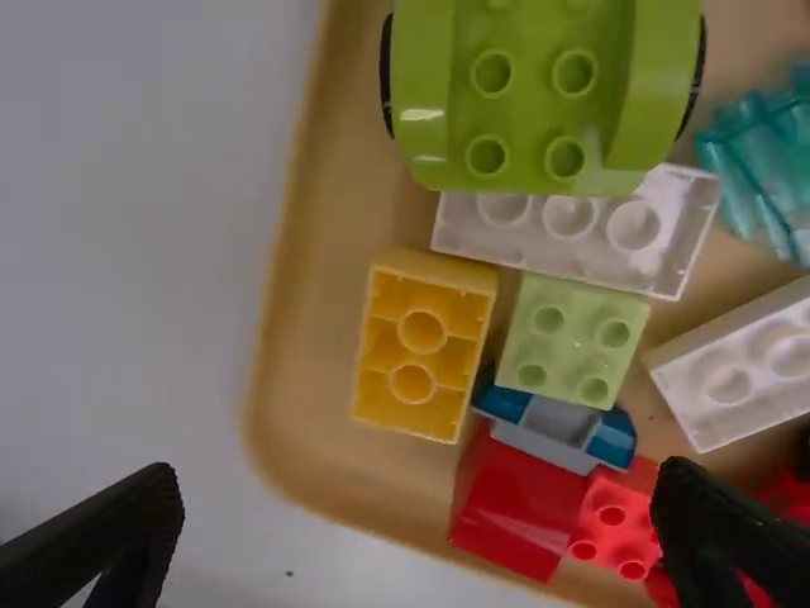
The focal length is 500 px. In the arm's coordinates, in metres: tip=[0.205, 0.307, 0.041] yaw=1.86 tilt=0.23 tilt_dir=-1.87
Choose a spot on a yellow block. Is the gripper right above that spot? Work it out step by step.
Yellow block: pixel (424, 345)
Going straight down, the gripper lands at: (451, 373)
Offset right in the picture ≈ -0.008 m
Offset up in the picture ≈ 0.009 m
Picture right, in the arm's axes = (cos(yaw), sin(yaw)) = (cos(1.86), sin(1.86)) = (-0.285, 0.958)
Picture up, in the arm's axes = (-sin(yaw), cos(yaw)) = (-0.958, -0.285)
Move = offset right × picture right + offset up × picture up = -0.008 × (-0.285, 0.958) + 0.009 × (-0.958, -0.285) = (-0.006, -0.010) m
Goal = tip + move = (0.205, 0.307) + (-0.006, -0.010) = (0.199, 0.297) m
Length of the move = √((-0.006)² + (-0.010)²) = 0.012 m
Lined up (within 0.02 m)? 0.012 < 0.02, so yes
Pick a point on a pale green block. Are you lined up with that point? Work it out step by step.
Pale green block: pixel (575, 340)
Going straight down, the gripper lands at: (451, 373)
Offset right in the picture ≈ 0.033 m
Offset up in the picture ≈ 0.010 m
Picture right, in the arm's axes = (cos(yaw), sin(yaw)) = (cos(1.86), sin(1.86)) = (-0.285, 0.958)
Picture up, in the arm's axes = (-sin(yaw), cos(yaw)) = (-0.958, -0.285)
Move = offset right × picture right + offset up × picture up = 0.033 × (-0.285, 0.958) + 0.010 × (-0.958, -0.285) = (-0.019, 0.029) m
Goal = tip + move = (0.205, 0.307) + (-0.019, 0.029) = (0.186, 0.336) m
Length of the move = √((-0.019)² + 0.029²) = 0.035 m
Lined up (within 0.02 m)? 0.035 ≥ 0.02, so no
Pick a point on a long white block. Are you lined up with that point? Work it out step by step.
Long white block: pixel (577, 229)
Going straight down, the gripper lands at: (451, 373)
Offset right in the picture ≈ 0.032 m
Offset up in the picture ≈ 0.041 m
Picture right, in the arm's axes = (cos(yaw), sin(yaw)) = (cos(1.86), sin(1.86)) = (-0.285, 0.958)
Picture up, in the arm's axes = (-sin(yaw), cos(yaw)) = (-0.958, -0.285)
Move = offset right × picture right + offset up × picture up = 0.032 × (-0.285, 0.958) + 0.041 × (-0.958, -0.285) = (-0.048, 0.019) m
Goal = tip + move = (0.205, 0.307) + (-0.048, 0.019) = (0.157, 0.326) m
Length of the move = √((-0.048)² + 0.019²) = 0.052 m
Lined up (within 0.02 m)? 0.052 ≥ 0.02, so no
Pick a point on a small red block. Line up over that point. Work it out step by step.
Small red block: pixel (616, 522)
Going straight down, the gripper lands at: (451, 373)
Offset right in the picture ≈ 0.053 m
Offset up in the picture ≈ -0.051 m
Picture right, in the arm's axes = (cos(yaw), sin(yaw)) = (cos(1.86), sin(1.86)) = (-0.285, 0.958)
Picture up, in the arm's axes = (-sin(yaw), cos(yaw)) = (-0.958, -0.285)
Move = offset right × picture right + offset up × picture up = 0.053 × (-0.285, 0.958) + (-0.051) × (-0.958, -0.285) = (0.034, 0.065) m
Goal = tip + move = (0.205, 0.307) + (0.034, 0.065) = (0.239, 0.372) m
Length of the move = √(0.034² + 0.065²) = 0.073 m
Lined up already (within 0.02 m)? 0.073 ≥ 0.02, so no
